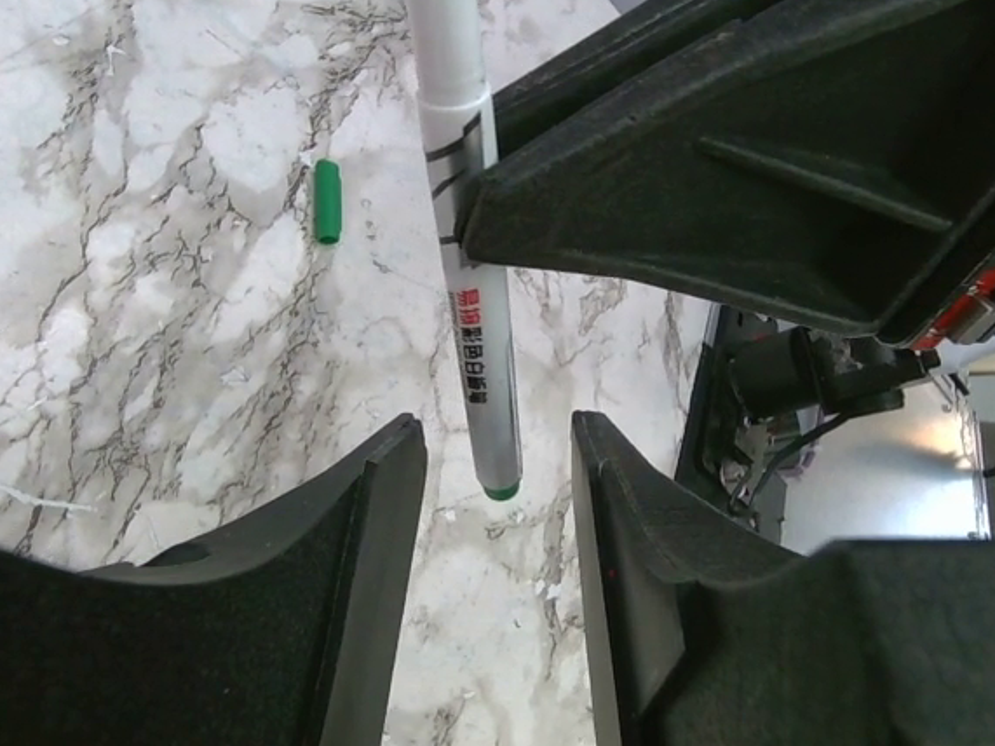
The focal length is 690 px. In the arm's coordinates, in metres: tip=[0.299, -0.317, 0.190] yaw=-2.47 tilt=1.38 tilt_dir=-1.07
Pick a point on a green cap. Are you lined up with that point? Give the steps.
Green cap: at (326, 175)
Going straight down, the gripper lands at: (227, 534)
Offset right in the picture ≈ 0.013 m
Offset up in the picture ≈ 0.174 m
Picture right, in the arm's axes = (cos(yaw), sin(yaw)) = (cos(-2.47), sin(-2.47)) = (-0.783, -0.622)
Picture up, in the arm's axes = (-sin(yaw), cos(yaw)) = (0.622, -0.783)
Move = offset right × picture right + offset up × picture up = 0.013 × (-0.783, -0.622) + 0.174 × (0.622, -0.783) = (0.098, -0.144) m
New position = tip + move = (0.299, -0.317) + (0.098, -0.144) = (0.397, -0.461) m
Distance to move = √(0.098² + (-0.144)²) = 0.174 m
Lined up (within 0.02 m)? 0.174 ≥ 0.02, so no
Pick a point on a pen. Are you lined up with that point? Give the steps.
Pen: at (443, 14)
Going straight down, the gripper lands at: (227, 534)
Offset right in the picture ≈ -0.059 m (as if seen from straight overhead; perspective puts the point's pixel right of the landing spot)
Offset up in the picture ≈ 0.020 m
Picture right, in the arm's axes = (cos(yaw), sin(yaw)) = (cos(-2.47), sin(-2.47)) = (-0.783, -0.622)
Picture up, in the arm's axes = (-sin(yaw), cos(yaw)) = (0.622, -0.783)
Move = offset right × picture right + offset up × picture up = -0.059 × (-0.783, -0.622) + 0.020 × (0.622, -0.783) = (0.059, 0.021) m
New position = tip + move = (0.299, -0.317) + (0.059, 0.021) = (0.358, -0.296) m
Distance to move = √(0.059² + 0.021²) = 0.063 m
Lined up (within 0.02 m)? 0.063 ≥ 0.02, so no
